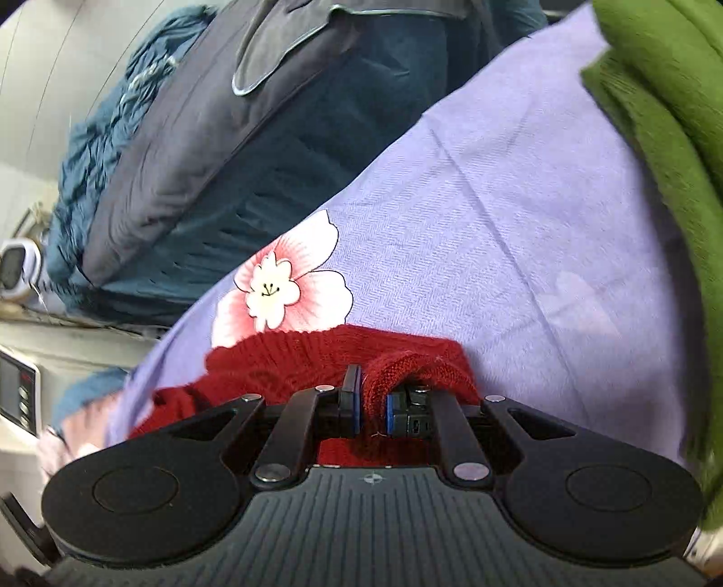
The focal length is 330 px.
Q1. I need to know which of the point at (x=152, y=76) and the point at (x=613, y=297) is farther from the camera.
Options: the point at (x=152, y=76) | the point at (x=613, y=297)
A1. the point at (x=152, y=76)

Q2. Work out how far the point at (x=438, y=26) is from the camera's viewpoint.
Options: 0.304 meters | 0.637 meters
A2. 0.304 meters

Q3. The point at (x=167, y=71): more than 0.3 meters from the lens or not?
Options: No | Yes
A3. Yes

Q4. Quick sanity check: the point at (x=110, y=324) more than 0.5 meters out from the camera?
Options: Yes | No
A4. Yes

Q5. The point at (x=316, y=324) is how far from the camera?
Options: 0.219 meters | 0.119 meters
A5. 0.219 meters

